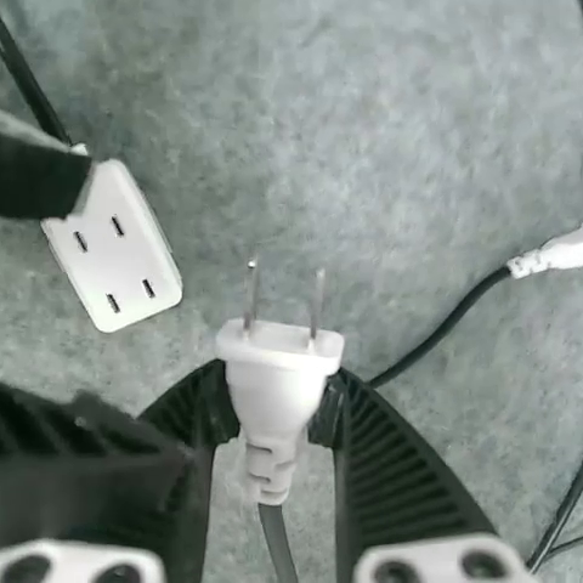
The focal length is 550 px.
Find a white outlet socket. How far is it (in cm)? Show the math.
Position in the image: (111, 248)
Edge pixels: (66, 271), (156, 223)
Span in pixels = sqrt((156 - 66)^2 + (271 - 223)^2) = 102 px
True span: about 3.1 cm
Distance = focal length * true span / span in pixels = 550 * 3.1 / 102 = 16.7 cm
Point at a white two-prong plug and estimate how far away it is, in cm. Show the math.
Position in the image: (281, 364)
Edge pixels: (218, 357), (321, 399)
Span in pixels = sqrt((321 - 218)^2 + (399 - 357)^2) = 111 px
True span: about 2.3 cm
Distance = focal length * true span / span in pixels = 550 * 2.3 / 111 = 11.4 cm
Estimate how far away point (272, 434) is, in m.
0.12
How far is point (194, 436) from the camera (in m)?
0.10
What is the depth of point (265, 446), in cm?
11.8
